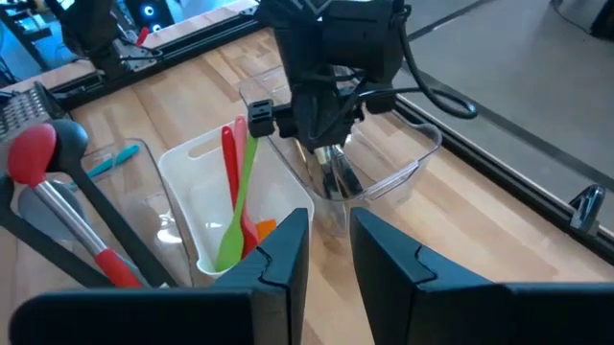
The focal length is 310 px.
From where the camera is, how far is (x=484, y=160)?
17.63 inches

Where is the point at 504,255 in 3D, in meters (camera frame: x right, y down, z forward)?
(0.240, 0.104, 0.374)

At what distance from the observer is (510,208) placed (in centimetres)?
40.9

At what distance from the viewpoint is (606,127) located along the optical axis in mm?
1579

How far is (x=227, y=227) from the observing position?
0.390m

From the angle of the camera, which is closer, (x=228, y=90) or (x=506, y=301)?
(x=506, y=301)

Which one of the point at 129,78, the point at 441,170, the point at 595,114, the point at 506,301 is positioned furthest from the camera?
the point at 595,114

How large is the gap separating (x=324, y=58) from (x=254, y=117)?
105mm

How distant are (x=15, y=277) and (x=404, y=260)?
1.764 feet

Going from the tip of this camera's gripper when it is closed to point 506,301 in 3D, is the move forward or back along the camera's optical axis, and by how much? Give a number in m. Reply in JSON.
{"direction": "back", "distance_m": 0.071}

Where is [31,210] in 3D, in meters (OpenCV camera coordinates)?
(-0.315, 0.047, 0.356)

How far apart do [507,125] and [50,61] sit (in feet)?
10.008

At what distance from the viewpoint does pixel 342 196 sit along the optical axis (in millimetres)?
436

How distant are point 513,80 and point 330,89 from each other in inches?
79.78

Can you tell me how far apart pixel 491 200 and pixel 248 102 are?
433 millimetres

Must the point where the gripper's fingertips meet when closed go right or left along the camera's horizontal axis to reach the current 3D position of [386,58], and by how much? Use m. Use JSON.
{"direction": "right", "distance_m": 0.063}

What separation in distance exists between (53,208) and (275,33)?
0.312 metres

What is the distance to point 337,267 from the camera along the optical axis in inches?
15.05

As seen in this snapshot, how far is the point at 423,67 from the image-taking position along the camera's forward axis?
202.8cm

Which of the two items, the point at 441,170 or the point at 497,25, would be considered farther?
the point at 497,25

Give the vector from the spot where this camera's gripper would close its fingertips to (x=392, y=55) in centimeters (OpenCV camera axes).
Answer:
(7.1, -12.6, 18.3)

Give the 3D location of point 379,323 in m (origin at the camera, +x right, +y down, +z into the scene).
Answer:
(0.019, 0.040, 0.081)

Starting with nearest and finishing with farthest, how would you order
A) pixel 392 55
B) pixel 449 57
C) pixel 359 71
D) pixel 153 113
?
pixel 392 55
pixel 359 71
pixel 153 113
pixel 449 57

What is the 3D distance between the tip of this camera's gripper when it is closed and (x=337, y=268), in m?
0.292

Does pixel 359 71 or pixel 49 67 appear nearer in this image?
pixel 359 71

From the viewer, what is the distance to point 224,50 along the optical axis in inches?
28.25

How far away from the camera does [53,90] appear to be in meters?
0.636
